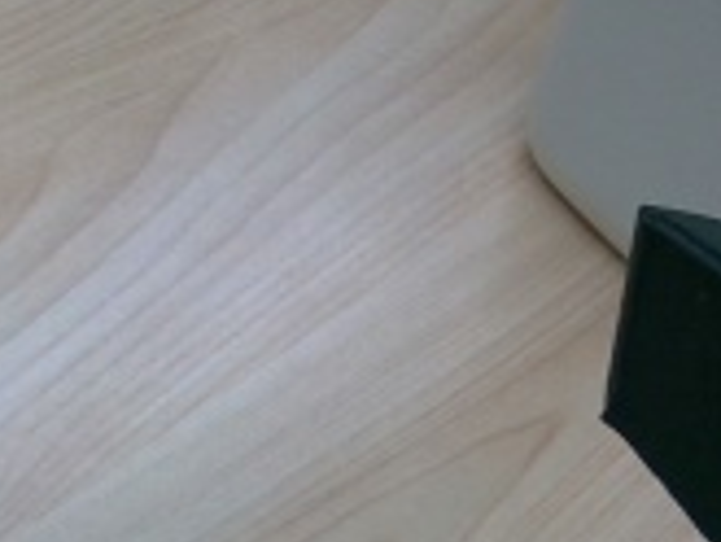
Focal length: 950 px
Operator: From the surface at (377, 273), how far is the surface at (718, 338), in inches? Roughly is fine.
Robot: around 6 inches
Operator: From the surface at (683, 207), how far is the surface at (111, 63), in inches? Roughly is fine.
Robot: around 6 inches
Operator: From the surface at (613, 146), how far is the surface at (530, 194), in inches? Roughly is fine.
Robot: around 1 inch
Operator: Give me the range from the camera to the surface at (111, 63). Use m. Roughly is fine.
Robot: around 0.26 meters
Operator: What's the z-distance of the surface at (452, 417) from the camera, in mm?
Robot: around 214 millimeters
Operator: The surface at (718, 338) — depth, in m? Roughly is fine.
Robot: around 0.09 meters
